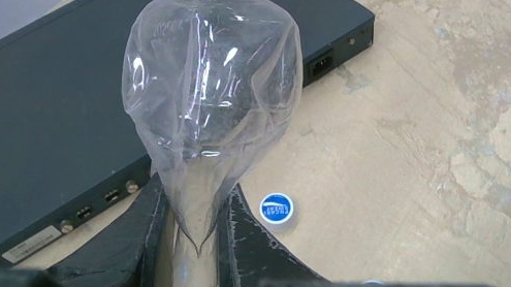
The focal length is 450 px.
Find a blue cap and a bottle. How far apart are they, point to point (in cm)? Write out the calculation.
Blue cap: at (276, 206), depth: about 38.0 cm
Bottle: at (212, 68), depth: about 11.1 cm
Gap in the image plane: about 10.4 cm
Depth gap = 38.0 - 11.1 = 26.9 cm
Distance = sqrt(gap in the image plane^2 + depth gap^2) = sqrt(10.4^2 + 26.9^2) = 28.8 cm
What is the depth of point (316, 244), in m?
0.368
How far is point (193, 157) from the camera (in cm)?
11.1
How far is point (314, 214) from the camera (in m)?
0.384
